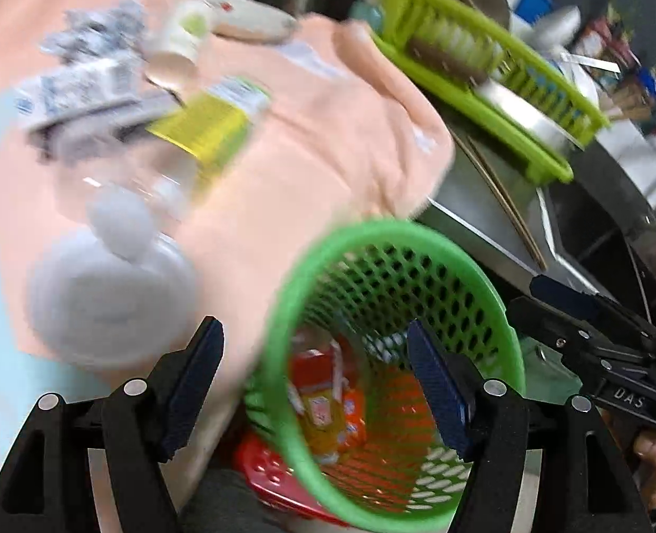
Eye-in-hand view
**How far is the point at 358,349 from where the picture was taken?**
About 42.1 centimetres from the camera.

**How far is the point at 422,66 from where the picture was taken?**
About 38.4 centimetres from the camera.

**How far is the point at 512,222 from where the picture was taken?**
About 35.4 centimetres from the camera.

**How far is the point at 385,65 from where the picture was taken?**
About 37.3 centimetres from the camera.

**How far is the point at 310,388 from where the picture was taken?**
About 30.0 centimetres from the camera.

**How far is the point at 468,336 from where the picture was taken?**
About 34.0 centimetres from the camera.

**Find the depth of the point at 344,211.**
Roughly 26.5 centimetres.

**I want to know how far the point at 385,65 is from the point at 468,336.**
It's about 36.3 centimetres.

